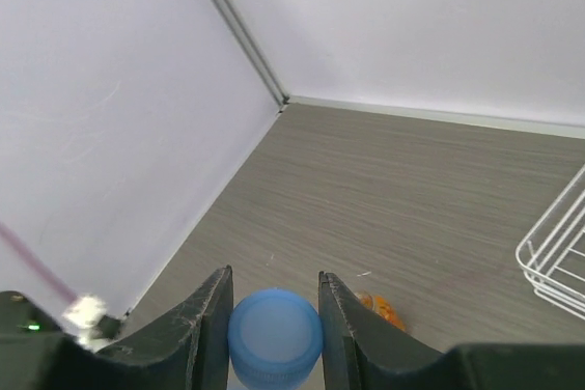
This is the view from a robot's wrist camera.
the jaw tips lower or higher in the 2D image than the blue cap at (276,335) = higher
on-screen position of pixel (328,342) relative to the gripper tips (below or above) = below
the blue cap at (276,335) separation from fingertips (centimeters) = 2.7
